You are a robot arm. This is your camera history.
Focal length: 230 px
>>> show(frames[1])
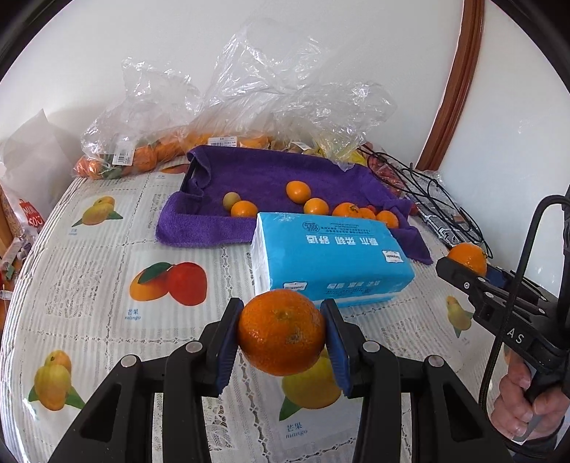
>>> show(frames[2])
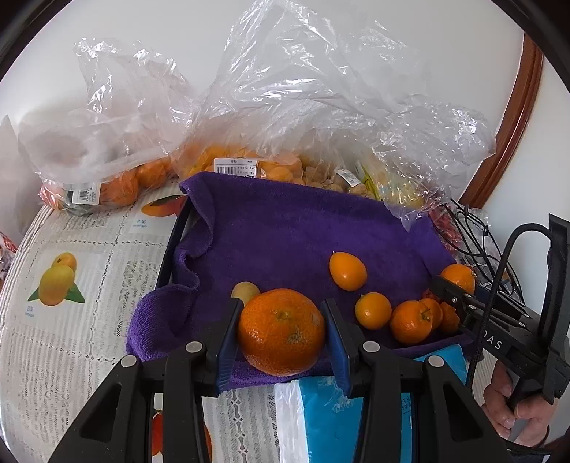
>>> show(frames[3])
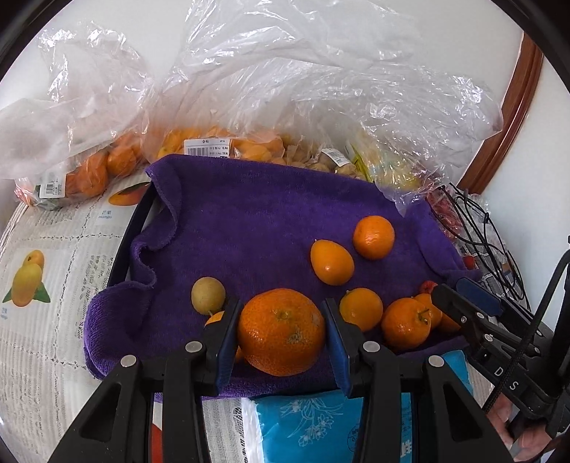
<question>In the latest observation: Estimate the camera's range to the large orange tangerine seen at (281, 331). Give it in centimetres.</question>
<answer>8.6 centimeters</answer>
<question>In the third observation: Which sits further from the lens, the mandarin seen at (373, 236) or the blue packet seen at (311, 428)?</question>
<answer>The mandarin</answer>
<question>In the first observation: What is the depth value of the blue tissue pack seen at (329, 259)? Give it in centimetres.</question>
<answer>18.6 centimeters</answer>
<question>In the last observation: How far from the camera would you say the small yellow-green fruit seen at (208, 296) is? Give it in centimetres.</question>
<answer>13.4 centimeters</answer>
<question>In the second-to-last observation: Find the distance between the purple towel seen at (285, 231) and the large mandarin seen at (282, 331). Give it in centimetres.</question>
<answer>17.3 centimeters</answer>
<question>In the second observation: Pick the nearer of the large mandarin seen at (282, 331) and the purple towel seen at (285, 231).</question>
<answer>The large mandarin</answer>
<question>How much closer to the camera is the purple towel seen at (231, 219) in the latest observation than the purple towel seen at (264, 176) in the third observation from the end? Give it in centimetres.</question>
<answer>17.2 centimeters</answer>
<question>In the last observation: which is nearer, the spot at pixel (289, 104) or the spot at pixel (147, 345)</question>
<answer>The spot at pixel (147, 345)</answer>
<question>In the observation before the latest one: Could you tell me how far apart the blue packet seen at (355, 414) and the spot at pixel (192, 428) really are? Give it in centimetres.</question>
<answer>9.1 centimeters</answer>
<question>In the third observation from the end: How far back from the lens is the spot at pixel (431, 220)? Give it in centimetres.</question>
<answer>39.1 centimeters</answer>
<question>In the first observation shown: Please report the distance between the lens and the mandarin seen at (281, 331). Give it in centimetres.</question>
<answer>8.6 centimeters</answer>
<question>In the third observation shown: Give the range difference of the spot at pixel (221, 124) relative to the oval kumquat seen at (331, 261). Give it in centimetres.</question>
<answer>3.2 centimeters</answer>
